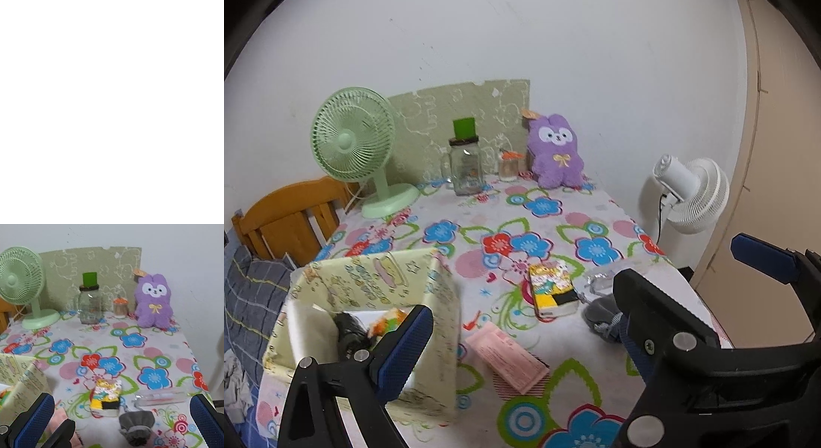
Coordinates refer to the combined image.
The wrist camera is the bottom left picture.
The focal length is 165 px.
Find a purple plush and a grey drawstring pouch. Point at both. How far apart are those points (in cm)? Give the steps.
Purple plush: at (154, 299), depth ~ 55.3 cm
Grey drawstring pouch: at (136, 427), depth ~ 22.6 cm
Gap in the image plane ~ 30.5 cm
Depth gap = 55.3 - 22.6 = 32.7 cm
Total distance = sqrt(gap in the image plane**2 + depth gap**2) = sqrt(30.5**2 + 32.7**2) = 44.7 cm
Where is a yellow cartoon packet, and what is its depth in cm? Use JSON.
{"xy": [107, 394], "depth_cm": 29.8}
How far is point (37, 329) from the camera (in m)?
0.57
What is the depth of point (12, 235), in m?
0.51
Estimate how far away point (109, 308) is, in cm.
71.2
